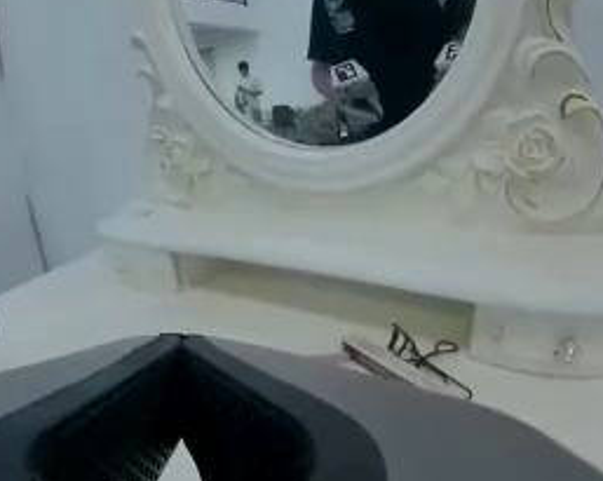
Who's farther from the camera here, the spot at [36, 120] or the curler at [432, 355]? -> The spot at [36, 120].
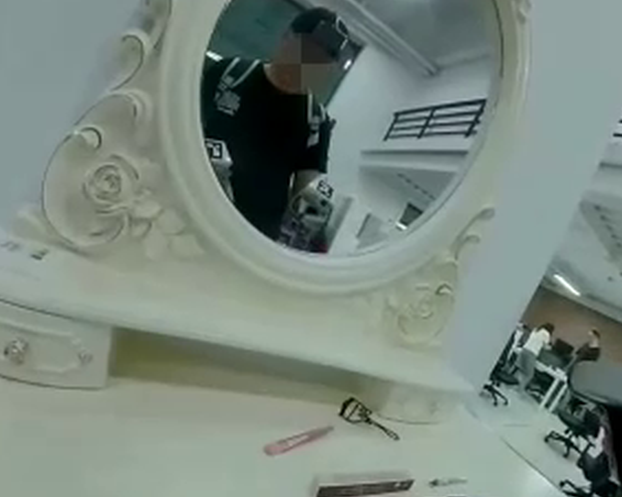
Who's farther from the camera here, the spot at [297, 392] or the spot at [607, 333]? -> The spot at [607, 333].
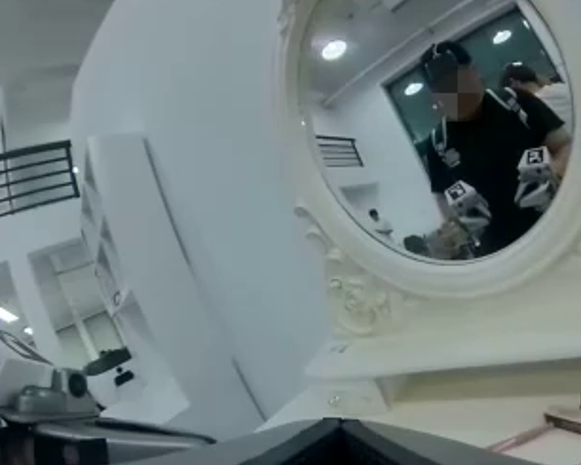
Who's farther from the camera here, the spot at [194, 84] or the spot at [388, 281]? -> The spot at [194, 84].
